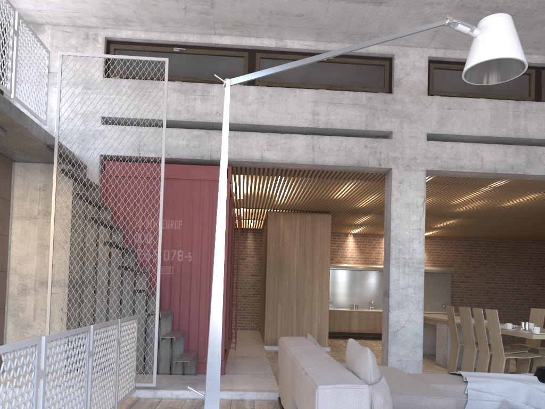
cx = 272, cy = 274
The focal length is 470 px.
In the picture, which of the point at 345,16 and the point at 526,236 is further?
the point at 526,236

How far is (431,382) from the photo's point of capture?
492 centimetres

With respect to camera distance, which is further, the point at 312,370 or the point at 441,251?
the point at 441,251

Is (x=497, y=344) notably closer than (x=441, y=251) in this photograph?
Yes

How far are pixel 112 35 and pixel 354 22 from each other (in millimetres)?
3509

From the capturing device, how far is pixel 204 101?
22.6 ft

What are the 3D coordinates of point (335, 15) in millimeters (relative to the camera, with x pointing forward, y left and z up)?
(6364, -853, 3532)

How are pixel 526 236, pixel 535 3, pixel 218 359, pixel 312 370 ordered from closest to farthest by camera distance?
pixel 218 359 → pixel 312 370 → pixel 535 3 → pixel 526 236

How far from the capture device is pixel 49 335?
3097 mm

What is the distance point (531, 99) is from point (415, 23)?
2329mm

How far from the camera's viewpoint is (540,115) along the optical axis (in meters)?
7.19

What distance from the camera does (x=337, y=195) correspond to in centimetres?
918

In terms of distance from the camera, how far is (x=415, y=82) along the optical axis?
7.09 m

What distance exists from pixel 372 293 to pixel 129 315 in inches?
368

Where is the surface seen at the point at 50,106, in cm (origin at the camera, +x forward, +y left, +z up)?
(675, 322, 244)

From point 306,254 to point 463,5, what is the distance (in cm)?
591

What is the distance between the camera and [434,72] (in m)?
7.23

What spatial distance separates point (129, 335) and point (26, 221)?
2722 millimetres

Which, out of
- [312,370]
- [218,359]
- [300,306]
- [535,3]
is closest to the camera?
[218,359]

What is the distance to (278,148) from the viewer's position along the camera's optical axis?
6.93 metres

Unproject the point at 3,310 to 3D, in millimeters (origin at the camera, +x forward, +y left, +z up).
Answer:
(6480, 3736, -490)

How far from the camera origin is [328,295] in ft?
35.6

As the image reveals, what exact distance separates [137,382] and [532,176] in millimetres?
6539
